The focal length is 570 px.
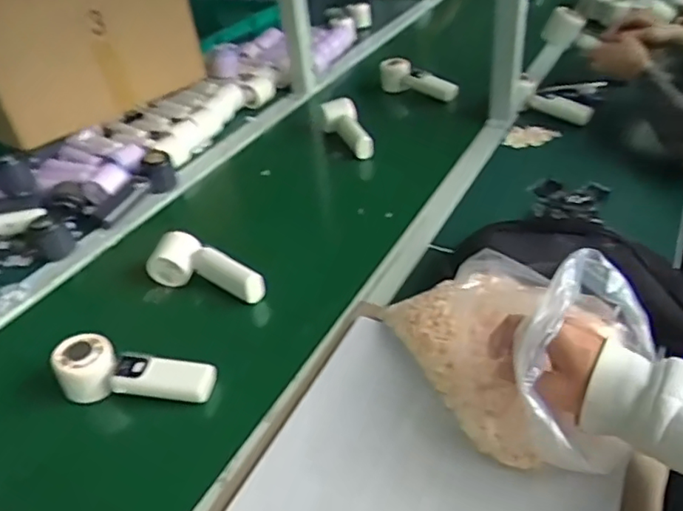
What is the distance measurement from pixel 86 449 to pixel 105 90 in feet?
2.312

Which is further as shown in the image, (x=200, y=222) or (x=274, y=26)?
(x=274, y=26)

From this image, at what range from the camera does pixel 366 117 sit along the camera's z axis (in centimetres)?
130.2

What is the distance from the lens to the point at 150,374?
1.991 ft

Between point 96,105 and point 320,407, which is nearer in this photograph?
point 320,407

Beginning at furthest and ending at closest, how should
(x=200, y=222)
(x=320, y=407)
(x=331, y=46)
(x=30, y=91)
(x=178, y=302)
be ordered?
(x=331, y=46), (x=200, y=222), (x=30, y=91), (x=178, y=302), (x=320, y=407)

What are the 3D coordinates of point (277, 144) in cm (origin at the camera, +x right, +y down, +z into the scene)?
(-13.0, -22.6, 115.6)

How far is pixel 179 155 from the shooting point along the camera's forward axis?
1.021m

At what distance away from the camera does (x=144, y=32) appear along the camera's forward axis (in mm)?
1137

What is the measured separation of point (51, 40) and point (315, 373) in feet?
2.500

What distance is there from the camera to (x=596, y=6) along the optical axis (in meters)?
1.361

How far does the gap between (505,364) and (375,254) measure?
2.374ft

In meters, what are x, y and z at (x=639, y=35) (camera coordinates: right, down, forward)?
(0.545, -0.404, 1.043)

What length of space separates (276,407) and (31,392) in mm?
287

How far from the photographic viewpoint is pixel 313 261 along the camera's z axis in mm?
1252

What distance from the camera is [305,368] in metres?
0.619

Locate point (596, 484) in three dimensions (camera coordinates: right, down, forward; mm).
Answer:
(206, 185, 460)

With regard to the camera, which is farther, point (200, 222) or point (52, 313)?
point (200, 222)

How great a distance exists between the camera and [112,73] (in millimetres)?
1040

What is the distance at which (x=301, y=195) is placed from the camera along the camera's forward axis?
122.2cm

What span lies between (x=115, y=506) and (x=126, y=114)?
762mm

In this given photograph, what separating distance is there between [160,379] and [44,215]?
403 mm

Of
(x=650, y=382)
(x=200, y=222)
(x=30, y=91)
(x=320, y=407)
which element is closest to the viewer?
(x=650, y=382)
